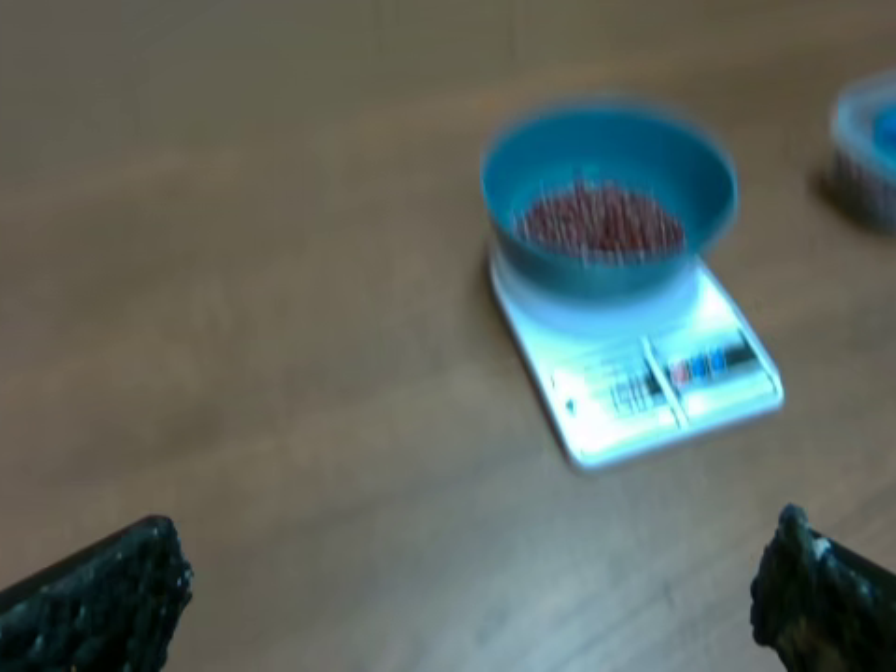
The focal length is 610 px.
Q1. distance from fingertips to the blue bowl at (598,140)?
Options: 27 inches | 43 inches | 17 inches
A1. 17 inches

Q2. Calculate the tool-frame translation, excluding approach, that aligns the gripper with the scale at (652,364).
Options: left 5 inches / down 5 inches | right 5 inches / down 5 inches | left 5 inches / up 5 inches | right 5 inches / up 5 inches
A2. right 5 inches / down 5 inches

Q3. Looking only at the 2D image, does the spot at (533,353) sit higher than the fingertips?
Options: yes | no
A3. yes

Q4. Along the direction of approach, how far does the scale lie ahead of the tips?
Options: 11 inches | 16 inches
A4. 11 inches

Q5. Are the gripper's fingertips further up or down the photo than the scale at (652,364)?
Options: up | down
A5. down

